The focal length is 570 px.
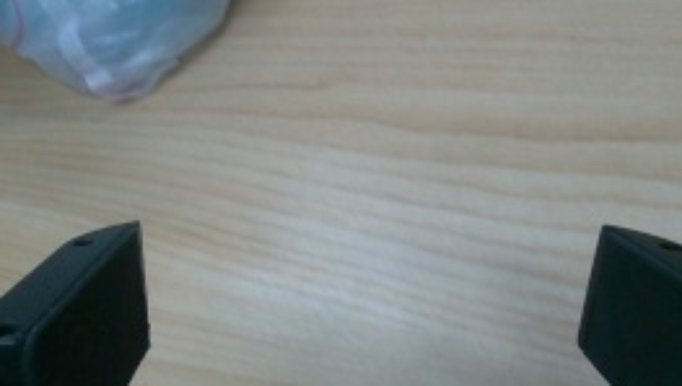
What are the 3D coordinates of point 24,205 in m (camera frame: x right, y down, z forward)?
(-0.132, 0.005, 0.227)

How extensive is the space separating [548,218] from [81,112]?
0.206 meters

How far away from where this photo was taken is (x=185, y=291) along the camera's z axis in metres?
0.177

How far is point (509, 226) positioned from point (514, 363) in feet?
0.131

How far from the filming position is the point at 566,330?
139 mm

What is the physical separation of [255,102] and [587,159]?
0.122 m

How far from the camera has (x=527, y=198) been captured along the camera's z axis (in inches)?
6.48

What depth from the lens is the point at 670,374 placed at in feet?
0.258

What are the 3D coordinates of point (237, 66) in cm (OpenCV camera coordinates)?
(-4.4, -5.4, 24.2)

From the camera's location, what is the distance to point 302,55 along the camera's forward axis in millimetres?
233

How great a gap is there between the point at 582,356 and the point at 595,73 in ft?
0.310

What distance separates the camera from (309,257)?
17.2 centimetres

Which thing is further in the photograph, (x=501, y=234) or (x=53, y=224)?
(x=53, y=224)

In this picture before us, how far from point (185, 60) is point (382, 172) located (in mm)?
121

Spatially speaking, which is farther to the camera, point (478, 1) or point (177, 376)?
point (478, 1)

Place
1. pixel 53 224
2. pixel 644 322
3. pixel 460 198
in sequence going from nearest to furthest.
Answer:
pixel 644 322
pixel 460 198
pixel 53 224

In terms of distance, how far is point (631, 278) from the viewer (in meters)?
0.087

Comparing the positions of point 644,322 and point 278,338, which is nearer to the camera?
point 644,322

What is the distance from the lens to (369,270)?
16.4cm

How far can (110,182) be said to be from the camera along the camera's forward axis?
0.220 m

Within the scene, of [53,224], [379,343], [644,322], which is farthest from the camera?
[53,224]

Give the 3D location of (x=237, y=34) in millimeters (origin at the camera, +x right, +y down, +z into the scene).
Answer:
(-47, -71, 255)

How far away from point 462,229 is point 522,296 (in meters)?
0.026
